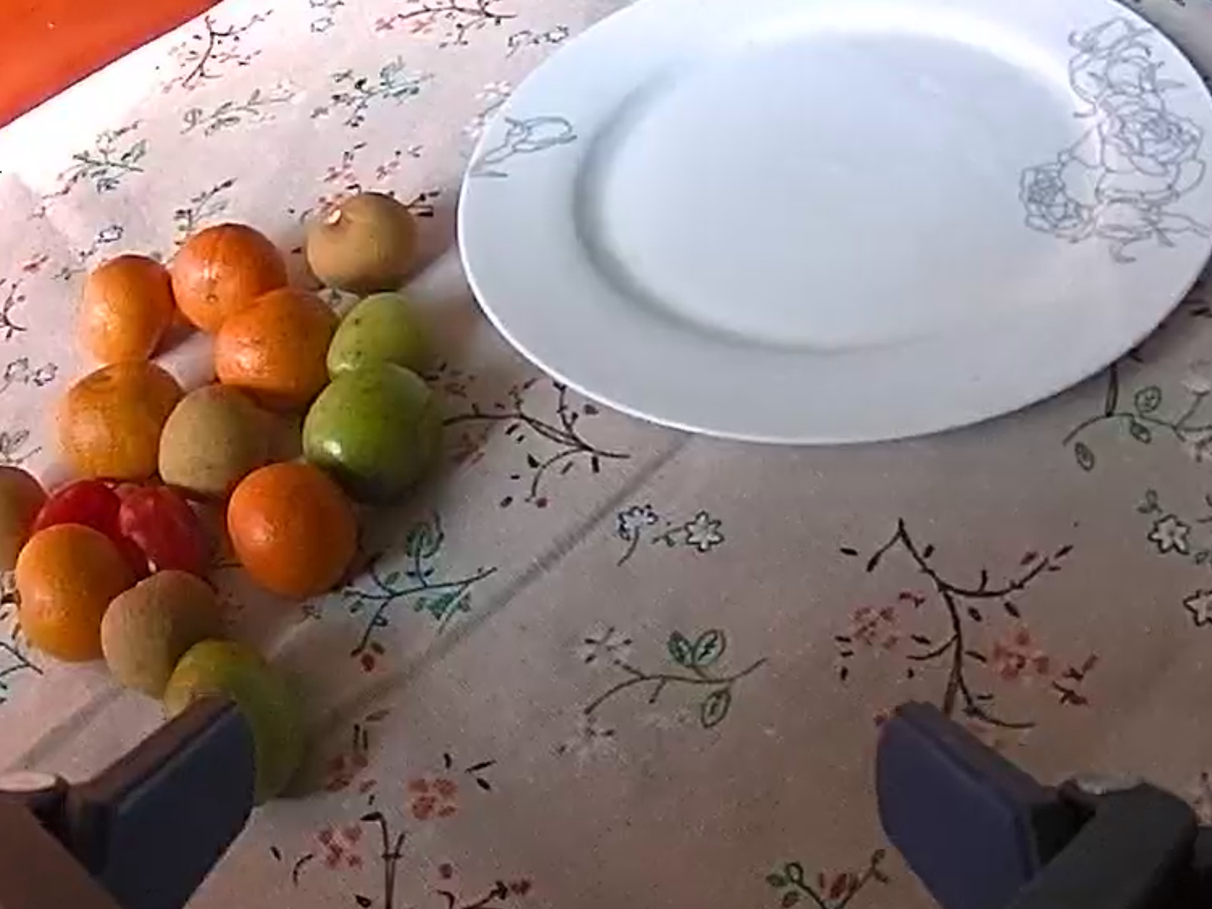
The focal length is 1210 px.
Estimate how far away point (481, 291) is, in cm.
29.9
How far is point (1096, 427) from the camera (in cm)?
24.4
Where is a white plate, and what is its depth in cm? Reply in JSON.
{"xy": [825, 192], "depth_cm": 30.6}
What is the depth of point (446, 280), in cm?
32.8
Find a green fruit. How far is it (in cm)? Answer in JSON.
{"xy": [368, 433], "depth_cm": 26.6}
